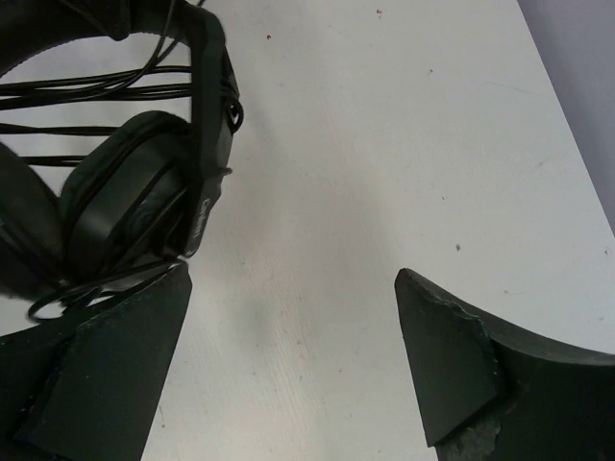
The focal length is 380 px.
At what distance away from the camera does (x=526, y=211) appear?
431mm

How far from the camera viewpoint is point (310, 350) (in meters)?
0.35

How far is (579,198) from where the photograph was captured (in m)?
0.45

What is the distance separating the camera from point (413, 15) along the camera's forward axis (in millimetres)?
442

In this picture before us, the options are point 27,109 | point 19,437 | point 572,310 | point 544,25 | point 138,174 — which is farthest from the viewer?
point 544,25

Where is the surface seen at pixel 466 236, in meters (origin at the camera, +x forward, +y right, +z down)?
(0.407, 0.172, 0.001)

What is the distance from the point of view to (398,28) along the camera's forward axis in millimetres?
434

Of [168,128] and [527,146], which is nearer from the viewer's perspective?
[168,128]

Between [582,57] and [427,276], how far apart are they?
33.1 cm

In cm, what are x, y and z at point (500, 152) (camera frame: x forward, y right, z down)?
(43.7, 22.5, -9.8)

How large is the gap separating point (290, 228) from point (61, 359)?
0.962 ft

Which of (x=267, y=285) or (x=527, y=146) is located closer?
(x=267, y=285)

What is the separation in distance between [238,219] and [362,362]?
17.9 cm

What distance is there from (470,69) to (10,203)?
0.47 metres

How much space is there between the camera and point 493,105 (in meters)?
0.45

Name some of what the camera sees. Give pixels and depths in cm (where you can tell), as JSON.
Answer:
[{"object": "earcup", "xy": [125, 206], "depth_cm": 16.1}, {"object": "cable turns", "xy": [86, 91]}]

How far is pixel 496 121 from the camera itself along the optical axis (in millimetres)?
444

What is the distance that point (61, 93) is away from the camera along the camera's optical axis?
0.626 feet
